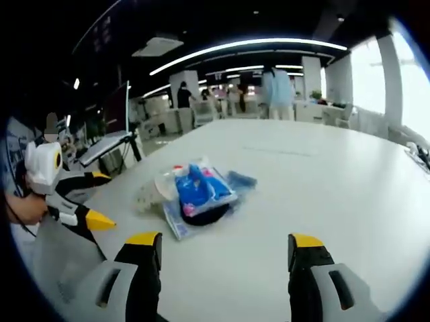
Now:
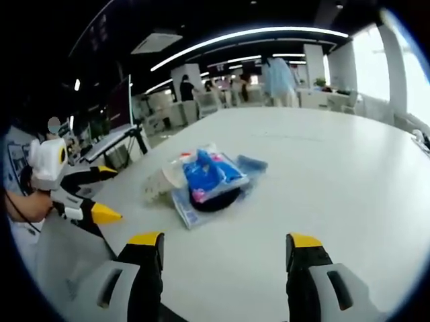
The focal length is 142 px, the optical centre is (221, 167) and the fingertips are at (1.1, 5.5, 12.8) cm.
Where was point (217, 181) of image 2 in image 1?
[206, 197]
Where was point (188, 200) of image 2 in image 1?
[179, 213]
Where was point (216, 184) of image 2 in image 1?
[205, 200]
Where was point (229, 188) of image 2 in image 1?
[218, 205]
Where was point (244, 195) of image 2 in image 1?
[233, 211]
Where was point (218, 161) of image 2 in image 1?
[208, 176]
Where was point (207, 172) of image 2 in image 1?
[197, 187]
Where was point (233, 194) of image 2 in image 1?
[221, 209]
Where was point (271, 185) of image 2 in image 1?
[261, 199]
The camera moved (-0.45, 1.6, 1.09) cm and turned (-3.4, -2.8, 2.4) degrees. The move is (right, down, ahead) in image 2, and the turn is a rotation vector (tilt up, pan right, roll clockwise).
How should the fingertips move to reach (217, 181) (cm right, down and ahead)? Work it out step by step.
In image 1: (206, 197)
Lens distortion: small
Corrected for the turn = (206, 197) rotated by (3.4, 2.8, -2.4) degrees = (214, 189)
Parallax in y = 189 − 181 = 8 px, too small to triangulate
Depth by eye ≈ 25.8 cm
Right of the camera = (x − centre x) × depth / focal length = (217 − 221) × 25.8 / 142 = -0.7 cm
Down from the camera = (y − centre y) × depth / focal length = (181 − 167) × 25.8 / 142 = 2.5 cm
Offset = (right, down, depth) − fingertips = (-0.7, 2.5, 25.8) − (1.1, 5.5, 12.8) = (-1.8, -3.0, 13.0) cm
If I closed now, would that point be between the fingertips? no
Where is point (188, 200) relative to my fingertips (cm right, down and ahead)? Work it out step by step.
In image 1: (179, 213)
Lens distortion: small
Corrected for the turn = (179, 213) rotated by (3.4, 2.8, -2.4) degrees = (189, 205)
Parallax in y = 205 − 200 = 5 px, too small to triangulate
Depth by eye ≈ 28.7 cm
Right of the camera ≈ -7.0 cm
Down from the camera ≈ 6.9 cm
Offset = (right, down, depth) − fingertips = (-7.0, 6.9, 28.7) − (1.1, 5.5, 12.8) = (-8.1, 1.4, 15.9) cm
If I closed now, would that point be between the fingertips? no
